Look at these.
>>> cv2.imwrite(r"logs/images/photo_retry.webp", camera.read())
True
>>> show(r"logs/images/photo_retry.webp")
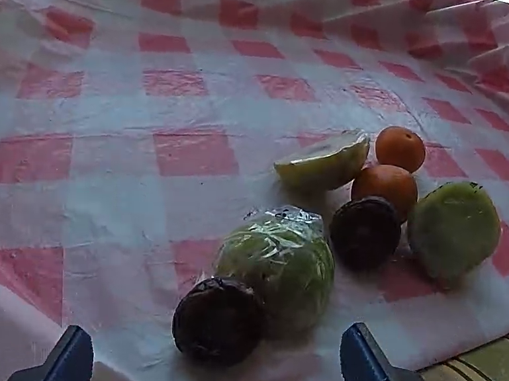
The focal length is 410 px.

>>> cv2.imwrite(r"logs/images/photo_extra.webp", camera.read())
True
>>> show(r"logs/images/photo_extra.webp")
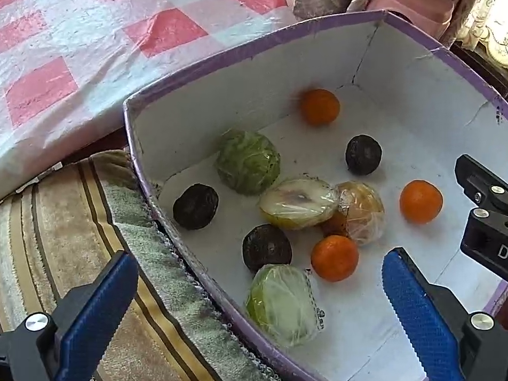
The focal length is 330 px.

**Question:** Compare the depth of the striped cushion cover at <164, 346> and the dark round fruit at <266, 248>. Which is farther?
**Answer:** dark round fruit

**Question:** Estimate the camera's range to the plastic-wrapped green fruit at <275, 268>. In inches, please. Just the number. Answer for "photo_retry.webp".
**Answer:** 7.0

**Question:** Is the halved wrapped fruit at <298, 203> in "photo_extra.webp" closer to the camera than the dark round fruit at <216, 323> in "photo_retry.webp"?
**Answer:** No.

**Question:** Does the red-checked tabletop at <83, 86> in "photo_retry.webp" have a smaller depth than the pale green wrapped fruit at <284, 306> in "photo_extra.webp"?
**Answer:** No.

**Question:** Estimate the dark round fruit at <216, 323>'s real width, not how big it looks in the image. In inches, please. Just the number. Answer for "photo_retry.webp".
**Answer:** 1.5

